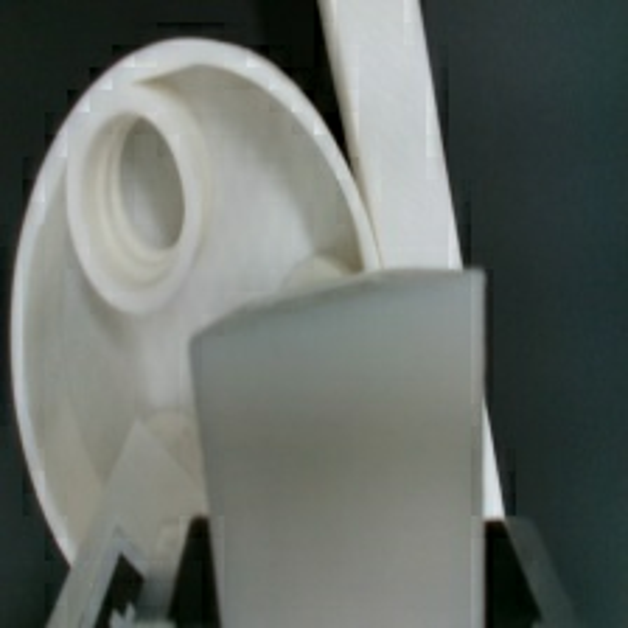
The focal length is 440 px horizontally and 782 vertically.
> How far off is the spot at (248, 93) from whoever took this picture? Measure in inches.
About 5.0 inches.
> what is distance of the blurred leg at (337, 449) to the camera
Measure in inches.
About 2.6 inches.
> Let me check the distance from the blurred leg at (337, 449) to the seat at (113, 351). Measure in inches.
About 3.9 inches.
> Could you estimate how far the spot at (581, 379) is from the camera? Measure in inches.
About 6.5 inches.
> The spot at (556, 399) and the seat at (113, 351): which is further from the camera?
The spot at (556, 399).
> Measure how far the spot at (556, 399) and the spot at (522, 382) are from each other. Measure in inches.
About 0.6 inches.
